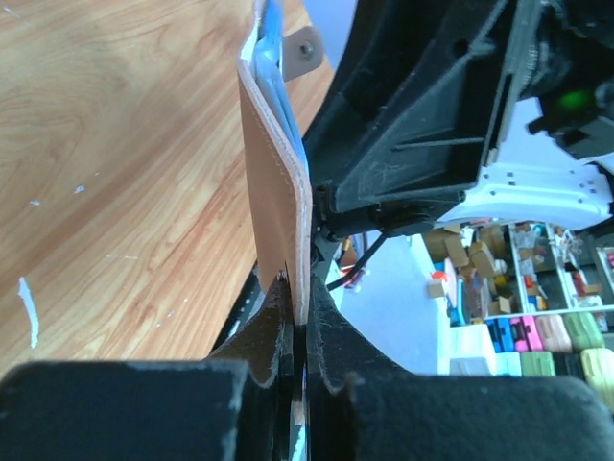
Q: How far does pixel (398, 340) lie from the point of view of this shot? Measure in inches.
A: It's roughly 24.9 in from the lens.
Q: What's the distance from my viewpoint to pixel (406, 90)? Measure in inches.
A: Depth: 6.8 in.
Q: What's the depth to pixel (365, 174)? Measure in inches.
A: 6.8 in.
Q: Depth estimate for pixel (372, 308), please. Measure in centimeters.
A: The depth is 56.8 cm.
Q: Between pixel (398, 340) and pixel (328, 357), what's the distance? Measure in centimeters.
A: Best guess: 58.9 cm.
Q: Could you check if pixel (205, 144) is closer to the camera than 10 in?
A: no
